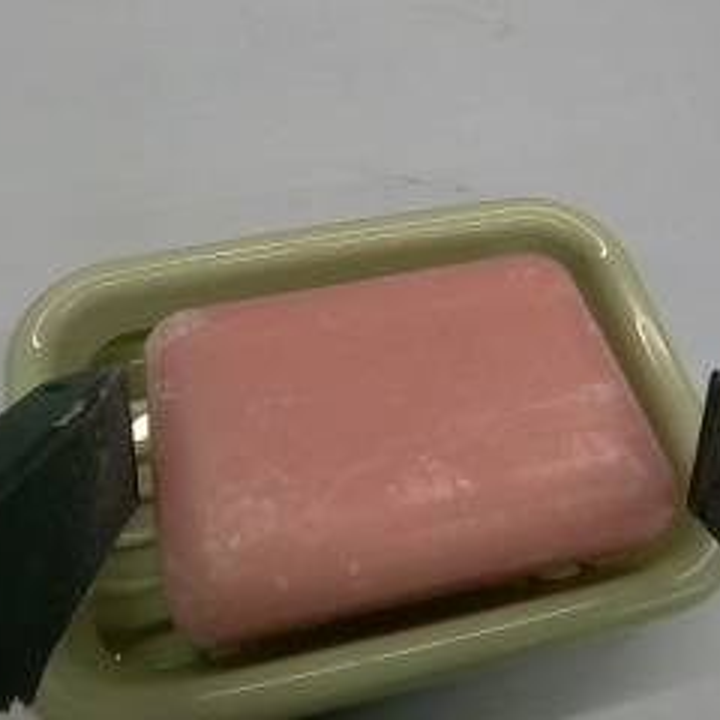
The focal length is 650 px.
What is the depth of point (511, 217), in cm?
13.4
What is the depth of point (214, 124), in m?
0.187
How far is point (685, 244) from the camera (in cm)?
17.4
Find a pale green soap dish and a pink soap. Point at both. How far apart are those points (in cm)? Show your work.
Pale green soap dish: pixel (130, 670), depth ≈ 9.9 cm
Pink soap: pixel (406, 454), depth ≈ 9.8 cm
Difference in the image plane ≈ 5.4 cm
Depth difference = 9.9 - 9.8 = 0.1 cm
Distance = √(difference in the image plane² + depth difference²) = √(5.4² + 0.1²) = 5.4 cm
